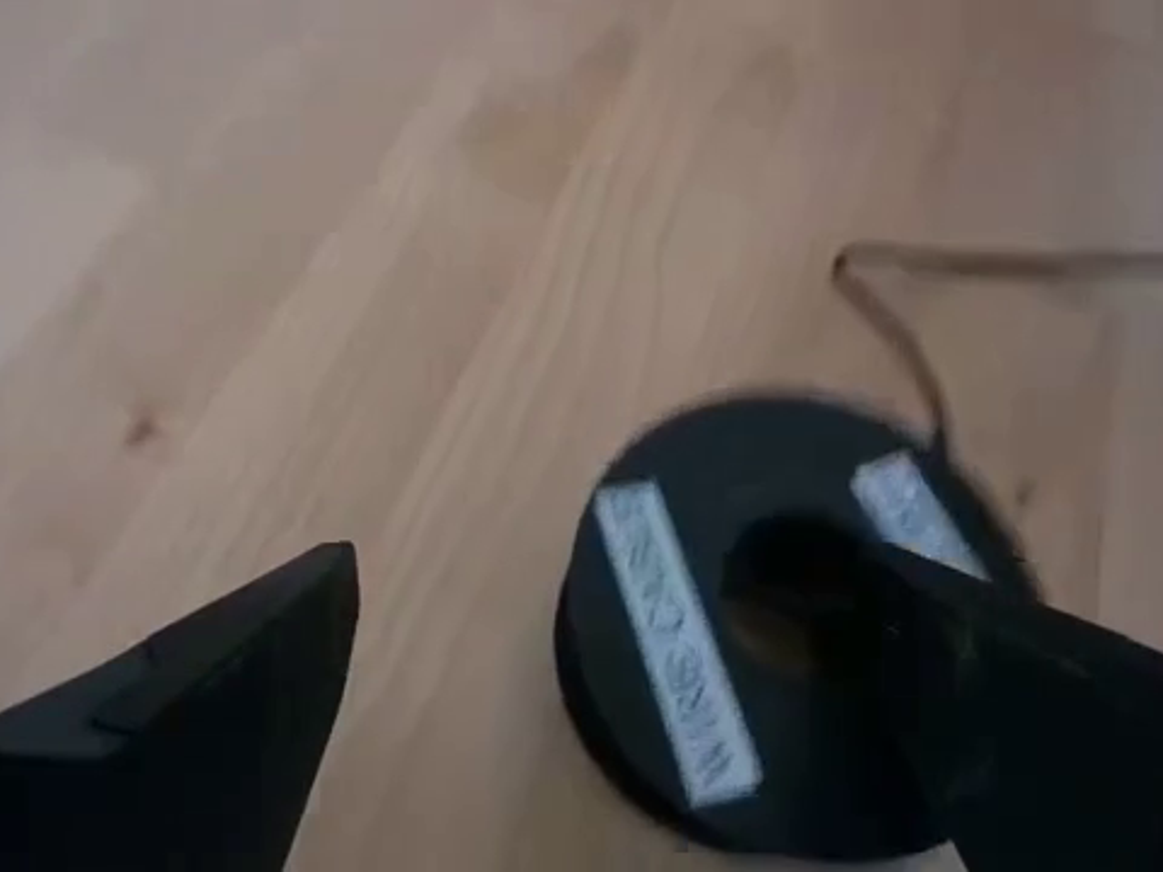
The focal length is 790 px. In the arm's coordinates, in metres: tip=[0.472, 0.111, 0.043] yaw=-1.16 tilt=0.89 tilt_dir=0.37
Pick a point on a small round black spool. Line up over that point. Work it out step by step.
Small round black spool: pixel (752, 461)
Going straight down, the gripper lands at: (606, 590)
Gap right in the image ≈ 0.023 m
Gap up in the image ≈ 0.020 m
Image right, in the arm's axes = (cos(yaw), sin(yaw)) = (cos(-1.16), sin(-1.16)) = (0.399, -0.917)
Image up, in the arm's axes = (-sin(yaw), cos(yaw)) = (0.917, 0.399)
Move = gap right * image right + gap up * image up = 0.023 * (0.399, -0.917) + 0.020 * (0.917, 0.399) = (0.028, -0.013) m
Goal = tip + move = (0.472, 0.111) + (0.028, -0.013) = (0.500, 0.098) m
Length of the move = sqrt(0.028^2 + (-0.013)^2) = 0.031 m
Lined up already (within 0.02 m)? 0.031 >= 0.02, so no
